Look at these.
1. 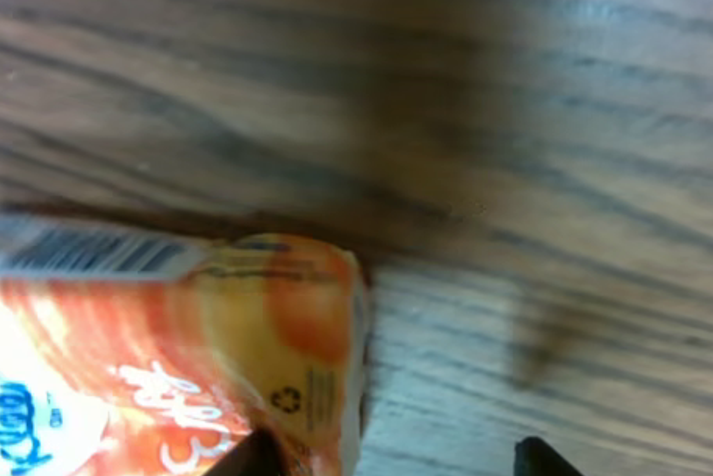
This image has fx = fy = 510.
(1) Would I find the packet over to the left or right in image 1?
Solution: left
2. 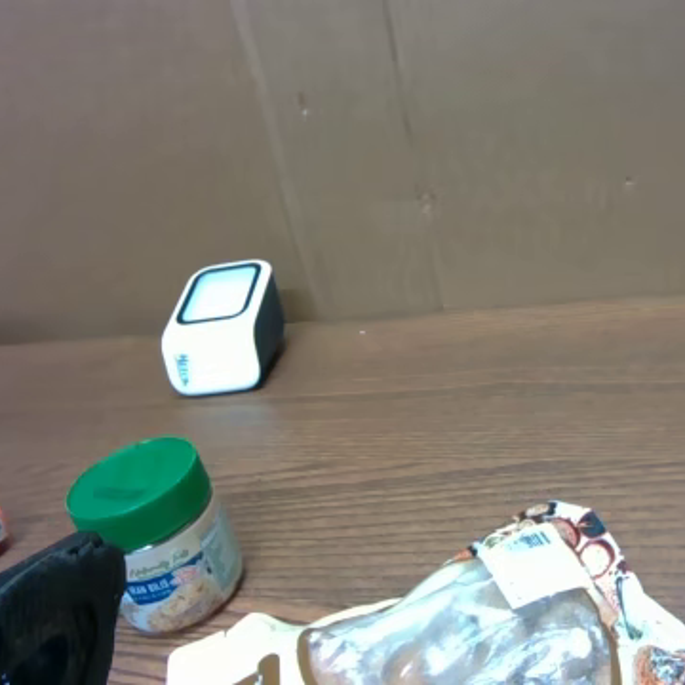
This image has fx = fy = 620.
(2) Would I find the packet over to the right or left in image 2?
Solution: right
